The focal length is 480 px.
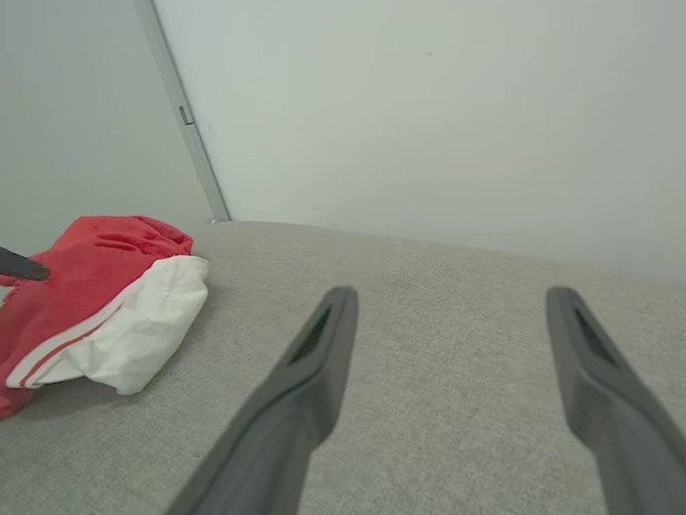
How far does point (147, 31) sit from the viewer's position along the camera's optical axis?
90.5cm

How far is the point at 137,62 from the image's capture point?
0.902 metres

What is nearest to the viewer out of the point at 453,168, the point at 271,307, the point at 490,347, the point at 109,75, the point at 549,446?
the point at 549,446

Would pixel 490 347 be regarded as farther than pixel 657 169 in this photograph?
No

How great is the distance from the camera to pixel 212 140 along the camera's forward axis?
976 mm

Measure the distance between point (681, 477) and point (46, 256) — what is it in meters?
0.449

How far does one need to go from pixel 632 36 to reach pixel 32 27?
2.721 feet

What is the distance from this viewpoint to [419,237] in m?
0.708

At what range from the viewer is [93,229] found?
462 millimetres

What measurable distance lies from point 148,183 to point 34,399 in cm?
65.9

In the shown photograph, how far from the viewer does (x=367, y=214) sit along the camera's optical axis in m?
0.763

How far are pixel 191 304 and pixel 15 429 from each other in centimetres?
12.1

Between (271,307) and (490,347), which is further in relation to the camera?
(271,307)

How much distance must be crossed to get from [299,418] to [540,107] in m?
0.515

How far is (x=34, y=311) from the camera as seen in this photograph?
1.169 feet

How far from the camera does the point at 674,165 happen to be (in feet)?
1.386

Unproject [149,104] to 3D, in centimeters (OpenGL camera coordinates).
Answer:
(-33.1, 26.8, -92.5)

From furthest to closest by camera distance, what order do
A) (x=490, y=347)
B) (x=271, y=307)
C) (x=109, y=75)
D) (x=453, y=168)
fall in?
(x=109, y=75) → (x=453, y=168) → (x=271, y=307) → (x=490, y=347)

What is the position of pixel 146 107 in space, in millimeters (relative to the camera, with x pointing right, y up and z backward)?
(-335, 261, -924)

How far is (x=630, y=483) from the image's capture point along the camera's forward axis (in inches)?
2.38

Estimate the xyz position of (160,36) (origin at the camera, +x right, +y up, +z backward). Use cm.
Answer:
(-31.3, 38.7, -92.2)

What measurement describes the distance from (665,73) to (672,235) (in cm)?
16.5

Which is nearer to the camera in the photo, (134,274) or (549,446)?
(549,446)
